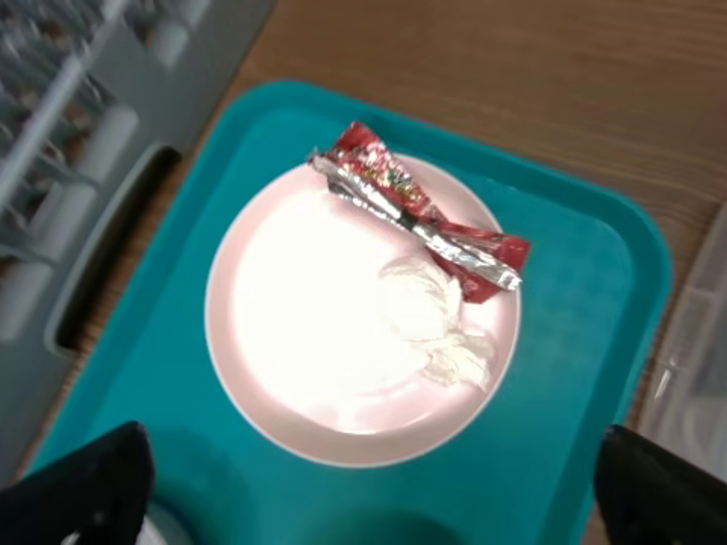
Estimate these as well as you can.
Q1. What's the distance between the surface at 430,182 and the surface at 34,235 in inches?
A1. 9.2 inches.

Q2. Report the depth value at the surface at 452,111. Measure in inches.
A2. 13.1 inches.

Q3. Give me the range from the camera to the surface at 430,182. Measure in inches.
A3. 11.9 inches.

Q4. What is the distance between the camera and the surface at 329,453 in inches?
A4. 10.8 inches.

Q5. How far off is the surface at 452,111 from the surface at 329,453 in inches?
A5. 9.2 inches.

